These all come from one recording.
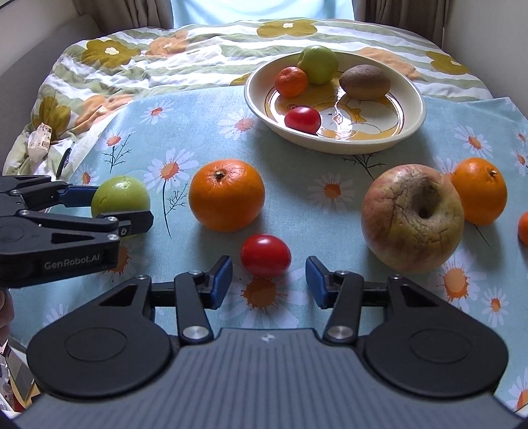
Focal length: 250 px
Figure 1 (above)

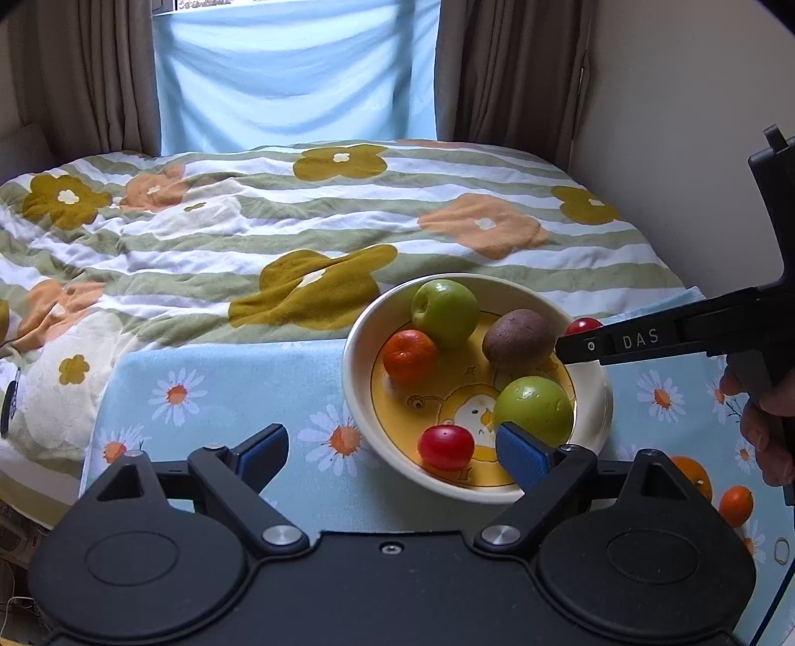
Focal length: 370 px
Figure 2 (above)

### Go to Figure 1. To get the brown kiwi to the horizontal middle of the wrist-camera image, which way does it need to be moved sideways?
Left.

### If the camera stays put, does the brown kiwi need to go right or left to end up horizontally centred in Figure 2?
Left.

